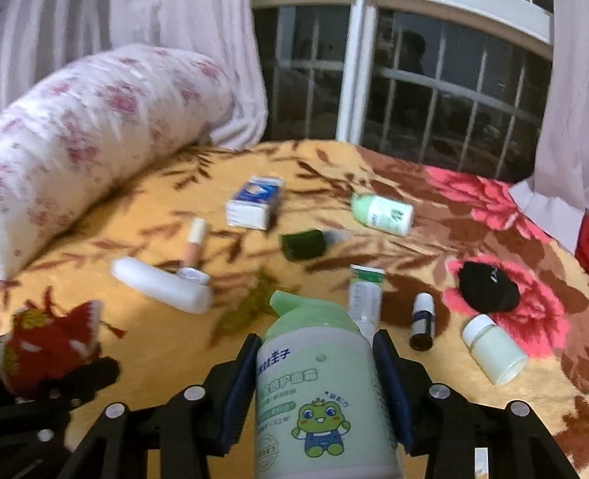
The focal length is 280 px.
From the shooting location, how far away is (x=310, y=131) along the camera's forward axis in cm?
77.3

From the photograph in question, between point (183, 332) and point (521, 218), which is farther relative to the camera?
point (521, 218)

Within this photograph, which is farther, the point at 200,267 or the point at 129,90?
the point at 129,90

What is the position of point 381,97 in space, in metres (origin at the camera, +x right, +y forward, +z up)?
(0.214, 0.641, 0.374)

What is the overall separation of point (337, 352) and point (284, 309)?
0.048 meters

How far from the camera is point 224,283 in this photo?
0.964 ft

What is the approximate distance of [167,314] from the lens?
237 mm

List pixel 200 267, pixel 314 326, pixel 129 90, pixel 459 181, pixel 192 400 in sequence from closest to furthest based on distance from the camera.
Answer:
pixel 192 400
pixel 314 326
pixel 200 267
pixel 129 90
pixel 459 181

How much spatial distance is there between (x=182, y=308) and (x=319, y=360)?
0.618ft

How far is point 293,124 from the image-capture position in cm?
78.0

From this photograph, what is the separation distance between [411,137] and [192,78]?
555mm

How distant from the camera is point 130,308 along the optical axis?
23.4cm

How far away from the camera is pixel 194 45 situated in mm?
585

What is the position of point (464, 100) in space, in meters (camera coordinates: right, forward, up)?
(0.410, 0.548, 0.363)

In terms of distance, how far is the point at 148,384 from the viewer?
168mm

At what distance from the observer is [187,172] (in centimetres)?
52.1

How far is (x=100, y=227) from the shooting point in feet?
1.252

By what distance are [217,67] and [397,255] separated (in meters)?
0.627

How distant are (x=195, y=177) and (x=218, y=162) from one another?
7.9 cm

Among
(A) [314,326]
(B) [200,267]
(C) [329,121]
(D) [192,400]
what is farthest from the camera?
(C) [329,121]

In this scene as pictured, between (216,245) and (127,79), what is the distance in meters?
0.376

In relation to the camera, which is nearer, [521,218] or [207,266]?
[207,266]

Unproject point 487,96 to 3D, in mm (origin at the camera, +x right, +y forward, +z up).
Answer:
(463, 512, 377)
